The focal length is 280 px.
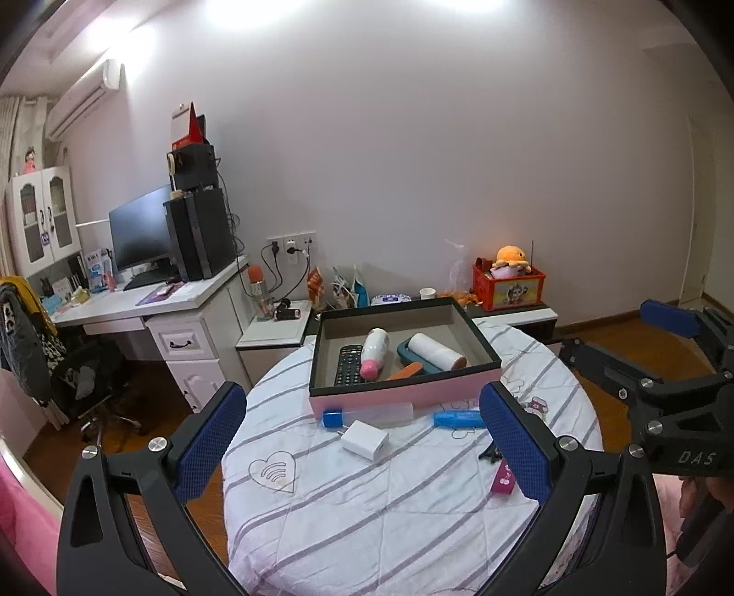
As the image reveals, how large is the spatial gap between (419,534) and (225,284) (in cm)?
114.0

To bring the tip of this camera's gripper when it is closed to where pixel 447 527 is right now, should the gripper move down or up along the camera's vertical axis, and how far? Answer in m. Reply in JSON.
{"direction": "down", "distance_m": 0.197}

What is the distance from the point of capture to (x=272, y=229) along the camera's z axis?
4.276ft

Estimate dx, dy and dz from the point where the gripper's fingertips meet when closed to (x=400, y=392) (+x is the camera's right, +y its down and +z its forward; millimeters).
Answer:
(56, 90, 242)

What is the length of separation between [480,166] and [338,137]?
677 millimetres

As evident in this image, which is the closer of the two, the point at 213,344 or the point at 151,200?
the point at 213,344

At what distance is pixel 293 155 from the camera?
3.778 ft

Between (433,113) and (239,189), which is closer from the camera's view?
(433,113)

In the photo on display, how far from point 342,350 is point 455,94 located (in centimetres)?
125.8

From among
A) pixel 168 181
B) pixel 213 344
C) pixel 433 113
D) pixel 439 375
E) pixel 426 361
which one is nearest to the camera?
pixel 439 375

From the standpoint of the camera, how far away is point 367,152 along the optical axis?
45.10 inches

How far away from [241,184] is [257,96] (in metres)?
0.461

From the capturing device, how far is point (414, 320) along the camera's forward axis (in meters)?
0.582

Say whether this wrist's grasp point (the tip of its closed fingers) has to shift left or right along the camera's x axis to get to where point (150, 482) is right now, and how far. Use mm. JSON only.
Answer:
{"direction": "left", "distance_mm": 52}

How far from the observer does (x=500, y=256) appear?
48.35 inches

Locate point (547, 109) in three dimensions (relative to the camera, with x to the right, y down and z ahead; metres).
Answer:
(0.981, -1.004, 0.969)

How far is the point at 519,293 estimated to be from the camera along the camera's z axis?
118.0 cm

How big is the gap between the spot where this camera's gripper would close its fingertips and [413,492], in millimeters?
230

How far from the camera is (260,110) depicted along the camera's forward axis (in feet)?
3.451

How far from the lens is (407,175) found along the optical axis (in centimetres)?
118.3

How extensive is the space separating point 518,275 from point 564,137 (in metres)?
0.854

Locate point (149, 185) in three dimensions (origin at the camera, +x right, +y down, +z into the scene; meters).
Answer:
(-1.176, -0.649, 1.159)

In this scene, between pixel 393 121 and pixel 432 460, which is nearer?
pixel 432 460

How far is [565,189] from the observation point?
1.134 meters

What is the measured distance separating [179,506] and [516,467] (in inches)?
3.82

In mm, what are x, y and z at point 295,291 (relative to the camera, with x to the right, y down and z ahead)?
(-326, -51, 1413)

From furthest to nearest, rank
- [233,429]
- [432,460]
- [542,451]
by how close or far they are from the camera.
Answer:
[432,460], [233,429], [542,451]
